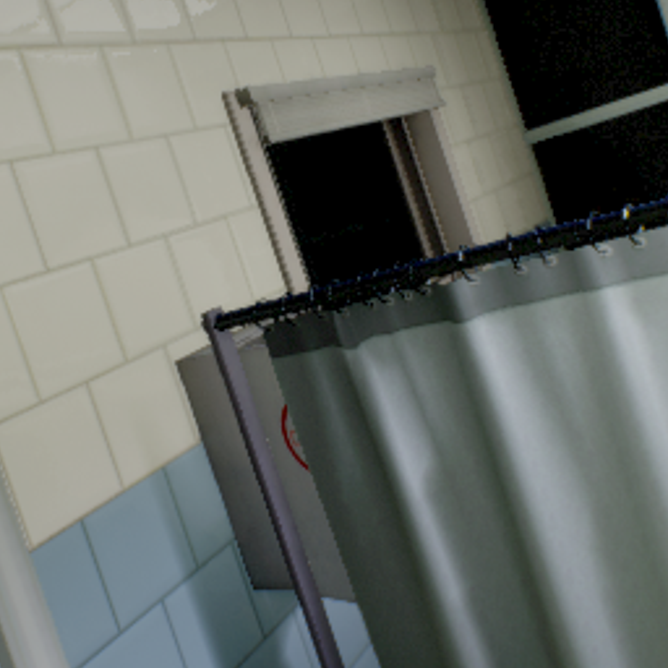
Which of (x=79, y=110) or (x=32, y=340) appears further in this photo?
(x=79, y=110)

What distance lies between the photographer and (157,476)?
6.27 ft

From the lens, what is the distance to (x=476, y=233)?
3.50 meters

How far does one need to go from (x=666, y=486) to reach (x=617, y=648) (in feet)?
1.06

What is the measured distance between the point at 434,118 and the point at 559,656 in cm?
235

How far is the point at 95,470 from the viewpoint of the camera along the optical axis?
177 cm

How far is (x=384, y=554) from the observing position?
5.47 ft

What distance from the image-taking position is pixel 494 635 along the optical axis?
5.29 feet

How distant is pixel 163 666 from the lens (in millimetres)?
1842

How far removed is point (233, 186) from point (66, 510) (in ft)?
3.31

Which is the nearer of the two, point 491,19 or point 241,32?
point 241,32

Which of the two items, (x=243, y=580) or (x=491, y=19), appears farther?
(x=491, y=19)

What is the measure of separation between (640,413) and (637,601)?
340mm

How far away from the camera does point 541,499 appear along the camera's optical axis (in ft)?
4.75

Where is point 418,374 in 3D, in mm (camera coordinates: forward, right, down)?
(1507, 144, 62)

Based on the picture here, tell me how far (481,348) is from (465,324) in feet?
0.15

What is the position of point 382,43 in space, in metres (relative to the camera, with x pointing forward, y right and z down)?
(3.19, 0.18, -1.15)

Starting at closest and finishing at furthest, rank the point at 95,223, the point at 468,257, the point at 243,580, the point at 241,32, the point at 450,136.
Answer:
the point at 468,257
the point at 95,223
the point at 243,580
the point at 241,32
the point at 450,136

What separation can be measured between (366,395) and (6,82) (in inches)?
40.5

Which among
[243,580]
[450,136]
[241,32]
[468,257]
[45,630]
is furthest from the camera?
[450,136]

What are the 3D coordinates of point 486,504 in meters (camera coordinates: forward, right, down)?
(1.55, 0.26, 0.29)

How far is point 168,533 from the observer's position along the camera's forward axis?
6.26ft

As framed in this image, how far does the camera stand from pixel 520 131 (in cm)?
422
